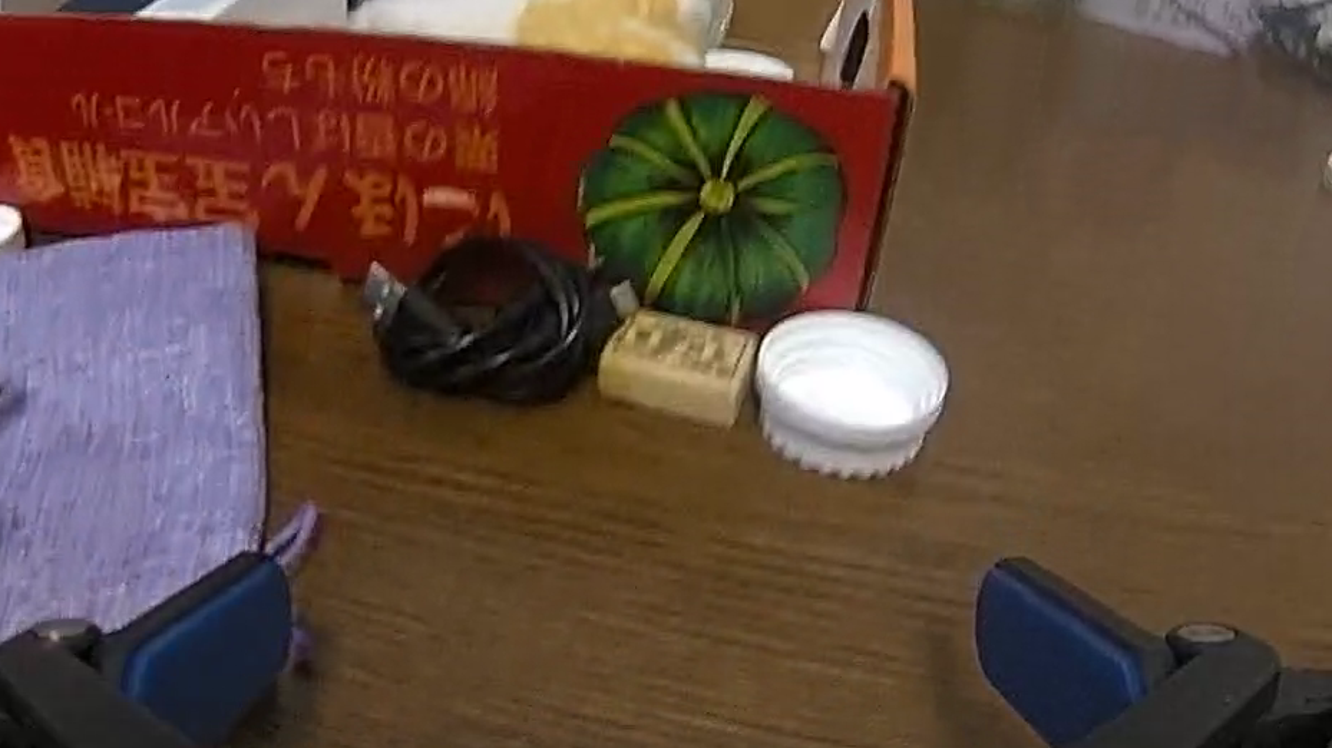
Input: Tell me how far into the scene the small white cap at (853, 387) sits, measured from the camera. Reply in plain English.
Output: The small white cap at (853, 387) sits about 0.224 metres away.
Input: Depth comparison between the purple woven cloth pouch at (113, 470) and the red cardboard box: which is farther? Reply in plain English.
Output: the red cardboard box
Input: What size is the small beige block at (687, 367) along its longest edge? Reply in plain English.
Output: Looks like 0.033 metres.
